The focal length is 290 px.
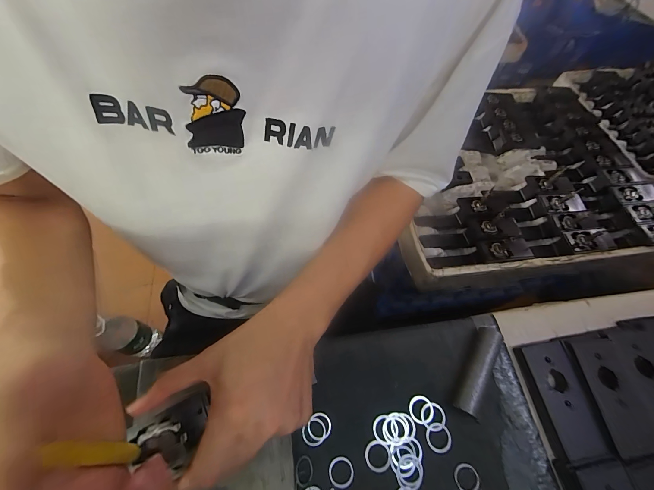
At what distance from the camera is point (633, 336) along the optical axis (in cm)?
33.1

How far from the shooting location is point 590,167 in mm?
672

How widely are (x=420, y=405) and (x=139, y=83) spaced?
0.367 m

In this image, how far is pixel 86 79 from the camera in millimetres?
171

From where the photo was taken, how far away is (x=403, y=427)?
0.298 metres

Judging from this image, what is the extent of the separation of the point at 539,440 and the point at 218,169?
0.409 m

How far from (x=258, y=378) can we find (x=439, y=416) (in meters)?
0.206

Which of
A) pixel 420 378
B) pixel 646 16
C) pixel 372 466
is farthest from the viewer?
pixel 646 16

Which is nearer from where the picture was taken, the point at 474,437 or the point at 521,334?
the point at 474,437

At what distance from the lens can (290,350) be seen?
0.250 meters

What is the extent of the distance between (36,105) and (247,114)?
0.132m

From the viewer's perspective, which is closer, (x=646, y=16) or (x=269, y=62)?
(x=269, y=62)

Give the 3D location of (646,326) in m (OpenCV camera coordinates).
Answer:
(0.374, 0.095, 0.338)

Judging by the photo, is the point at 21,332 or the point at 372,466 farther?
the point at 372,466

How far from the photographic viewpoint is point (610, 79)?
102.3cm

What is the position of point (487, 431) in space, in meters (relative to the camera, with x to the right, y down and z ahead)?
(0.166, 0.193, 0.300)

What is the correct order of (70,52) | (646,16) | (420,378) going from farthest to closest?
(646,16) → (420,378) → (70,52)

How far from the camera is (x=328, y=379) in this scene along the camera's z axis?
1.021ft

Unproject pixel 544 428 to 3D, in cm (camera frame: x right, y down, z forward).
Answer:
(22.6, 19.1, 30.0)

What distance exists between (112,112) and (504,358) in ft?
1.402

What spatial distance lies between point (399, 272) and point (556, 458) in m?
0.529

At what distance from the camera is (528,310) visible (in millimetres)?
359

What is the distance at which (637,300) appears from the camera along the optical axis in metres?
0.377
